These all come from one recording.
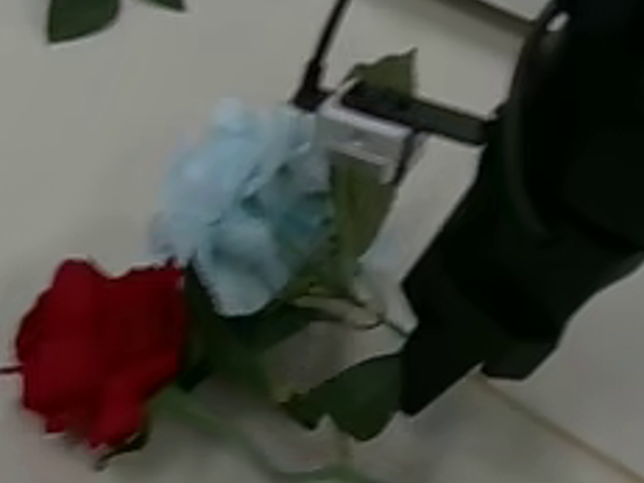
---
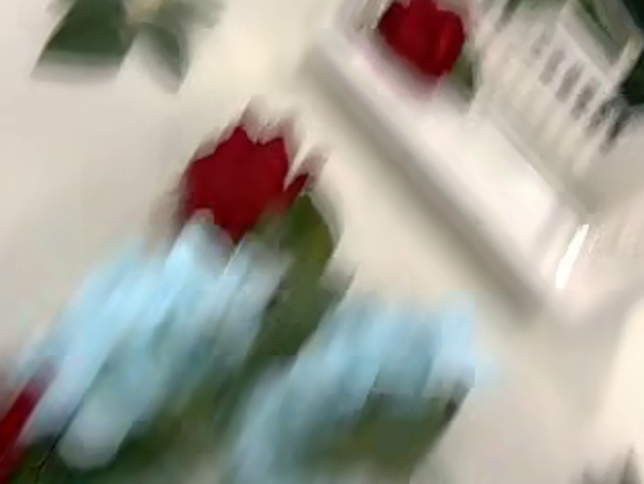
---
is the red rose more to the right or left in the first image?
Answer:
left
